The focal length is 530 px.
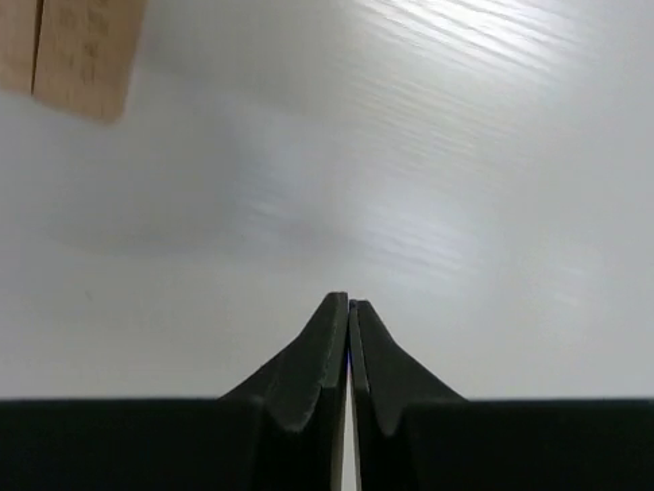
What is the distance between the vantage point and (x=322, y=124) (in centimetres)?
18.8

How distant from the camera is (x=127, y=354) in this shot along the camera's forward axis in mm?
239

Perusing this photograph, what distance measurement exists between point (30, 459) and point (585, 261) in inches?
9.08

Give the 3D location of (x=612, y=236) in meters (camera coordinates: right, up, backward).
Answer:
(0.121, 0.004, -0.217)

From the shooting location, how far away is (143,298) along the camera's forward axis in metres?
0.22

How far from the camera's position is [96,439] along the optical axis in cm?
3.2

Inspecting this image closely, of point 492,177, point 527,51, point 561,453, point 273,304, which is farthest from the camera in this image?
point 273,304

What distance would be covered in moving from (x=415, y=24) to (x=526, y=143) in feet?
0.20

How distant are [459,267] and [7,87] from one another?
174 millimetres

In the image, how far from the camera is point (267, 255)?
0.707 ft

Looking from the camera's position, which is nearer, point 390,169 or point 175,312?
point 390,169

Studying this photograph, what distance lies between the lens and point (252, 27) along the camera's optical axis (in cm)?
17.1

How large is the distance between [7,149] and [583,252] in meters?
0.23

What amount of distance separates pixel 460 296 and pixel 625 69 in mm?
109

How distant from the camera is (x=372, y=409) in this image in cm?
7.3

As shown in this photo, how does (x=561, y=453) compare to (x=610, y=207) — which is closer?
(x=561, y=453)

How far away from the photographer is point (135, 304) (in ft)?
0.74

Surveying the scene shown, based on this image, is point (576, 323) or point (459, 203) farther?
point (576, 323)

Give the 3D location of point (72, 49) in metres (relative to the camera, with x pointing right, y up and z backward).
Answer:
(-0.076, 0.059, -0.159)

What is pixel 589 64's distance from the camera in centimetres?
18.0

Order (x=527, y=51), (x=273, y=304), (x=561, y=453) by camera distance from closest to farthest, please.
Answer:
(x=561, y=453) < (x=527, y=51) < (x=273, y=304)

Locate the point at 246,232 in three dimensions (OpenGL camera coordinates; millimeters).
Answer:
(-31, 5, -210)

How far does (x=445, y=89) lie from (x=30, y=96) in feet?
0.44
